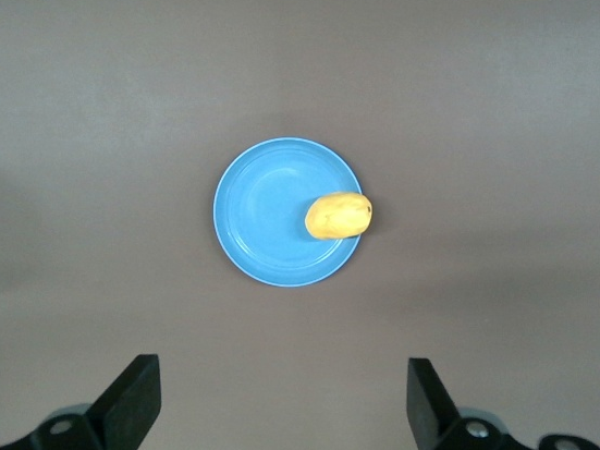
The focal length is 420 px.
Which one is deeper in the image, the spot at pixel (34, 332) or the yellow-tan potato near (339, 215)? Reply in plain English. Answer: The spot at pixel (34, 332) is further.
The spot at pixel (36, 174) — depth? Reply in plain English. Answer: The depth is 58.2 cm.
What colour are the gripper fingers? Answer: Black
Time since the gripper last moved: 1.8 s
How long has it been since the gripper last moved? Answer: It has been 1.8 seconds since the gripper last moved.
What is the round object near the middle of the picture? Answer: It is a plate.
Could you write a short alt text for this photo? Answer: A yellow, potato-like object rests on the edge of a round plate between two dark gripper fingers.
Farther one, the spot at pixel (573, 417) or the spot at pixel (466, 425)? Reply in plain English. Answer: I'd go with the spot at pixel (573, 417).
